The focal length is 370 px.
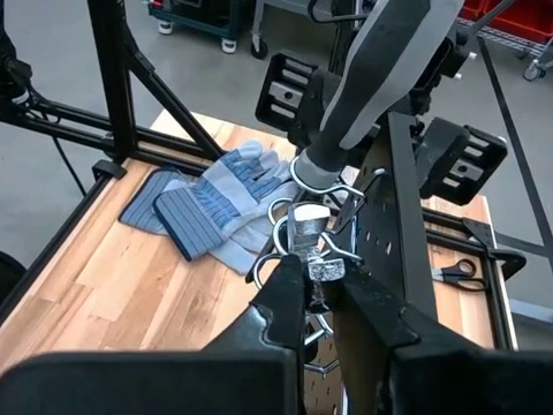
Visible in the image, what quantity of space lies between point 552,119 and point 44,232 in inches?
108.14

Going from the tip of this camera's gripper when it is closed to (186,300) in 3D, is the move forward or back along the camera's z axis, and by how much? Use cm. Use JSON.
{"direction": "forward", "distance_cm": 41.1}

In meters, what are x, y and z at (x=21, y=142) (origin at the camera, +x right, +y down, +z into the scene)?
(-1.049, -0.267, 1.525)

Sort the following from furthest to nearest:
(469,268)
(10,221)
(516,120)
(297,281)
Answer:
(516,120) > (10,221) > (469,268) > (297,281)

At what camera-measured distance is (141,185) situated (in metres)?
0.608

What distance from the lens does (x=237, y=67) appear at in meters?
2.034

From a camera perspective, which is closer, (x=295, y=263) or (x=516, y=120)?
(x=295, y=263)

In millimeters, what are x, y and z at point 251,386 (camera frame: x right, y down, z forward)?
(-2, 17, 35)

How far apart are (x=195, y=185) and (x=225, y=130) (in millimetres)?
144

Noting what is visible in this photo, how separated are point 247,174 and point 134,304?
26.3 centimetres

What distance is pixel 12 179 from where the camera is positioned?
4.677ft

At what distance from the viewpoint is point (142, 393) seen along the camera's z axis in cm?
3.5

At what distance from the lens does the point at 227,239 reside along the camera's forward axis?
1.871ft

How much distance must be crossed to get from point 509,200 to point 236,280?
1719 millimetres

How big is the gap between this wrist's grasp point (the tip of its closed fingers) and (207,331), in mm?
432

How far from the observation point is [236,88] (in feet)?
6.341

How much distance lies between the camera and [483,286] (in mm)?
612

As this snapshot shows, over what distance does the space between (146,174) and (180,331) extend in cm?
27.0

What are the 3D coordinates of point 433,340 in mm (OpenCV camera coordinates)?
(26, 22, 60)

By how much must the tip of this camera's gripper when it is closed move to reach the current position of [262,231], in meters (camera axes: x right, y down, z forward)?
(-0.035, 0.019, 0.481)

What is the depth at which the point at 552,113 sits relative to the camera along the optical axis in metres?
2.269

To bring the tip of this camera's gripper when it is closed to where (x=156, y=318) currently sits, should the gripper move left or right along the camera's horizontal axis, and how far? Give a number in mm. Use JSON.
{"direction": "left", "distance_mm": 174}

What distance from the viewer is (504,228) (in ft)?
5.469

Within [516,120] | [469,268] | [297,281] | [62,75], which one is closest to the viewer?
[297,281]

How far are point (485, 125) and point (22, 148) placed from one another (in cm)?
235.5

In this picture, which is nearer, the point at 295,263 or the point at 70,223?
the point at 295,263

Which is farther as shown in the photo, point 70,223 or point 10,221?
point 10,221
